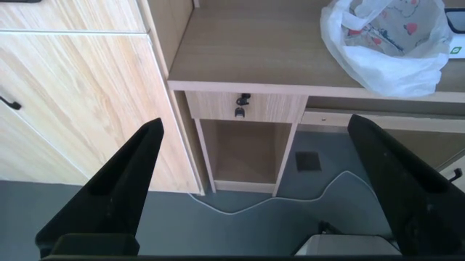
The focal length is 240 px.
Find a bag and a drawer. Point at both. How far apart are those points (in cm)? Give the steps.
Bag: at (386, 36), depth ≈ 61.2 cm
Drawer: at (272, 108), depth ≈ 60.3 cm
Gap across the image ≈ 35.7 cm
Depth gap = 61.2 - 60.3 = 0.9 cm
Distance = √(gap across the image² + depth gap²) = √(35.7² + 0.9²) = 35.7 cm
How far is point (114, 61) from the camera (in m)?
0.500
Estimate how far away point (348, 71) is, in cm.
52.5
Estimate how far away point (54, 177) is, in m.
0.983
